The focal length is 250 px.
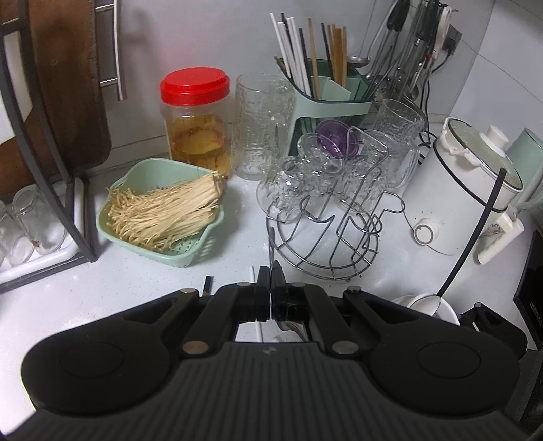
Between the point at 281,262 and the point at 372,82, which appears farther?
the point at 372,82

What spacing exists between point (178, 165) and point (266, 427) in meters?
0.32

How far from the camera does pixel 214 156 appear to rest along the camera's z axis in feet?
1.09

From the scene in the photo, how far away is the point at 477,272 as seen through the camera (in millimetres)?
353

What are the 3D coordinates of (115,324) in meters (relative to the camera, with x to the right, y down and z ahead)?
(-0.049, 0.035, 0.064)

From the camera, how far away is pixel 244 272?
0.30 m

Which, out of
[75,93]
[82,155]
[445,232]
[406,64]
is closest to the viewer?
[75,93]

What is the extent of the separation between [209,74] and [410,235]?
1.290 ft

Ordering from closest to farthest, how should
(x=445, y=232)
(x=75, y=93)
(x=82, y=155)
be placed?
(x=75, y=93), (x=82, y=155), (x=445, y=232)

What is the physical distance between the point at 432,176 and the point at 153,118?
443 millimetres

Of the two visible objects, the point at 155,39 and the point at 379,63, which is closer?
the point at 155,39

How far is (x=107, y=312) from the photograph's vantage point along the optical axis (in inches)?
9.25

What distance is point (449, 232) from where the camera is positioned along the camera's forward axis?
32.9 cm

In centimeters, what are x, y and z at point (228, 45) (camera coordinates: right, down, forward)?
(-6.2, -25.0, 31.7)

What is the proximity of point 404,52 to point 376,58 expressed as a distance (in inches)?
2.61

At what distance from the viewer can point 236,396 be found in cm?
4.5

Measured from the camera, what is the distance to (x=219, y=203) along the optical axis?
28.0 centimetres

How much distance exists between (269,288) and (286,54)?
294 millimetres

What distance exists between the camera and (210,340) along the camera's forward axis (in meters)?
0.06

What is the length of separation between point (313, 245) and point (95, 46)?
380 mm

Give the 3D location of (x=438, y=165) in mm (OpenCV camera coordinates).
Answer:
(250, -72, 318)

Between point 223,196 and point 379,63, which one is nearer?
point 223,196

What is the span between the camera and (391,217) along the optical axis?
1.332 feet
